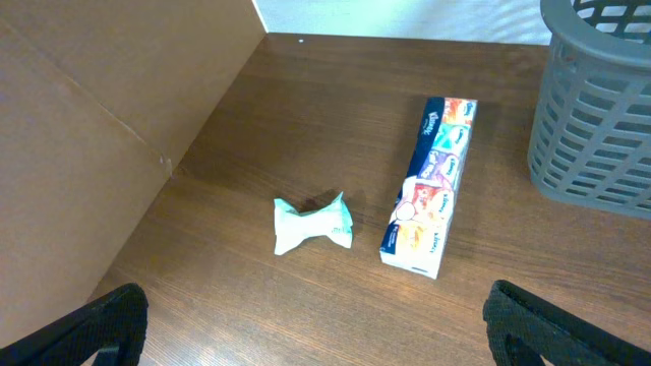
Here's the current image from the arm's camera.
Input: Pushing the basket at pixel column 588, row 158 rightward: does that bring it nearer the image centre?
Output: No.
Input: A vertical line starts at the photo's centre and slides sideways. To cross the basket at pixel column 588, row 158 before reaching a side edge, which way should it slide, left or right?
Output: Right.
